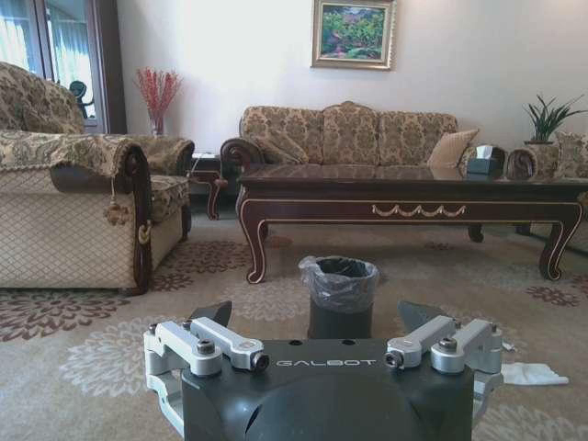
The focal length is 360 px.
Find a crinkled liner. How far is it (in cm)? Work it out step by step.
Pixel: (337, 293)
Edges: (302, 276), (374, 291)
Apparent size = √((374 - 302)² + (291 - 276)²) = 74 px
Physical size ≈ 24.5 cm
Distance from the camera = focal length × physical size / apparent size = 360 × 24.5 / 74 = 119.2 cm
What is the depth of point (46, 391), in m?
0.965
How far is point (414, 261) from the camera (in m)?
2.080
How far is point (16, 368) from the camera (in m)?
1.054
